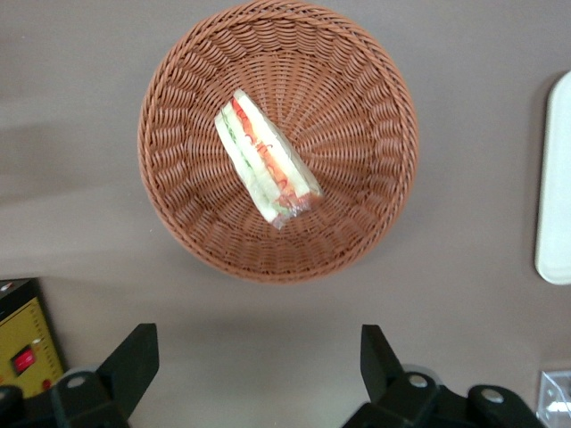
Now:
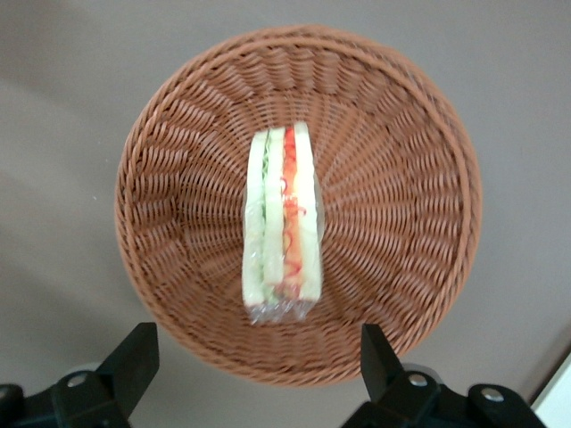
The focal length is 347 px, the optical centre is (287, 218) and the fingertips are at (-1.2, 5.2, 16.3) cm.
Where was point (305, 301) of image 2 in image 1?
[302, 197]
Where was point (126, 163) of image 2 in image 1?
[151, 193]
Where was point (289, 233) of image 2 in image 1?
[269, 164]
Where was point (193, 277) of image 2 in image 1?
[243, 239]
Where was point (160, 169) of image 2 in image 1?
[174, 183]
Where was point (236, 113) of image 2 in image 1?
[195, 114]
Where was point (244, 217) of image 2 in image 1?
[239, 174]
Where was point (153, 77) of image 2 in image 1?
[129, 130]
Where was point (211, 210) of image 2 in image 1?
[223, 188]
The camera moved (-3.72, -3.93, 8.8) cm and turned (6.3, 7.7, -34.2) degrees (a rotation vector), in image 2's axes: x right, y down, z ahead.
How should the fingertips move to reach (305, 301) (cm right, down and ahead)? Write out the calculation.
Same point in image 1: (302, 197)
Lens distortion: small
With the camera's turn undone = (302, 197) rotated by (-6.3, -7.7, 34.2) degrees = (256, 232)
Shift in y = 232 - 301 = -69 px
Pixels from centre = 232 - 218 = 14 px
Depth = (focal length * move down - pixels from centre * move ahead) / shift = (347 * (-3.93) - 14 * 8.8) / (-69) = (-1363.71 - 123.2) / (-69) = -1486.91 / (-69) = 21.5 cm
Right of the camera = (x - centre x) * depth / focal length = (305 - 287) * 21.5 / 347 = 1.1 cm
Down from the camera = (y - centre y) * depth / focal length = (301 - 218) * 21.5 / 347 = 5.1 cm
From the fingertips = (right, down, depth) - fingertips = (1.1, 5.1, 21.5) - (-1.2, 5.2, 16.3) = (2.3, -0.1, 5.2) cm
Is that point where the fingertips would close? no
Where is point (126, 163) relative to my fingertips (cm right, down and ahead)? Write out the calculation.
Same point in image 1: (151, 193)
Lens distortion: small
With the camera's turn undone = (151, 193) rotated by (-6.3, -7.7, 34.2) degrees = (128, 139)
Shift in y = 139 - 163 = -24 px
Pixels from centre = 139 - 218 = -79 px
Depth = (focal length * move down - pixels from centre * move ahead) / shift = (347 * (-3.93) - (-79) * 8.8) / (-24) = (-1363.71 - (-695.2)) / (-24) = -668.51 / (-24) = 27.9 cm
Right of the camera = (x - centre x) * depth / focal length = (126 - 287) * 27.9 / 347 = -12.9 cm
Down from the camera = (y - centre y) * depth / focal length = (163 - 218) * 27.9 / 347 = -4.4 cm
From the fingertips = (right, down, depth) - fingertips = (-12.9, -4.4, 27.9) - (-1.2, 5.2, 16.3) = (-11.7, -9.6, 11.6) cm
Is that point where the fingertips would close? no
